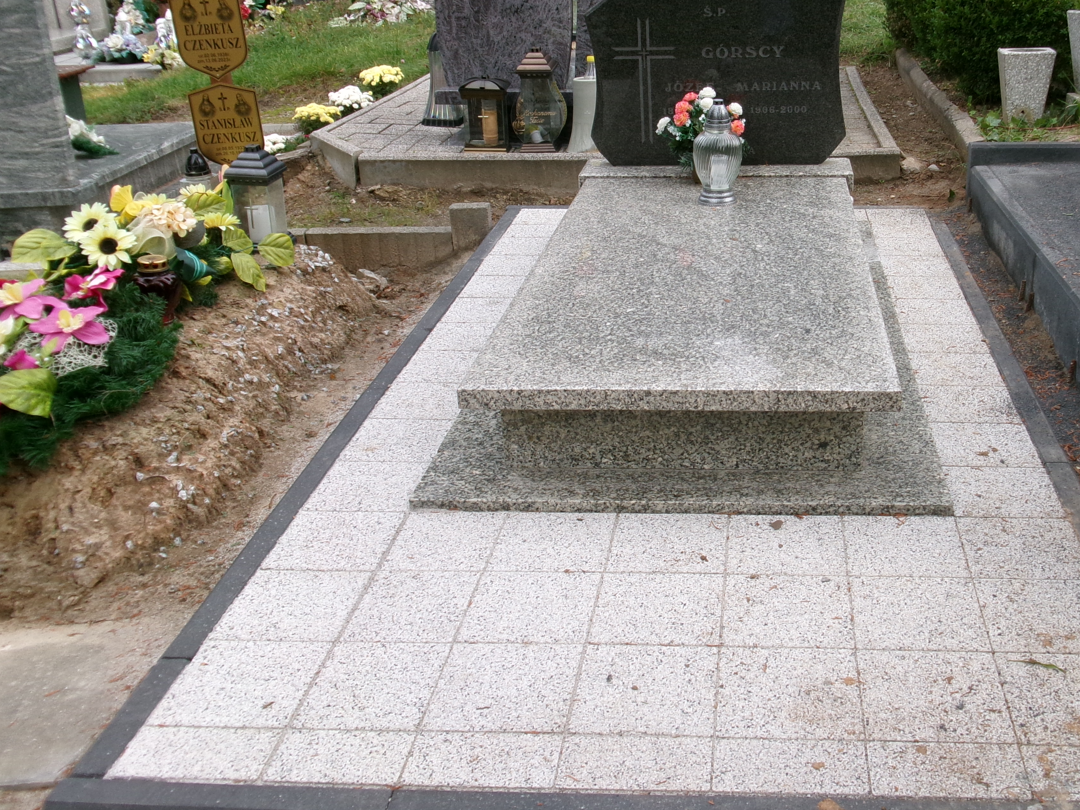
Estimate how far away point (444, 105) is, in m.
4.765
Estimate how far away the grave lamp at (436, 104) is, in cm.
483.6
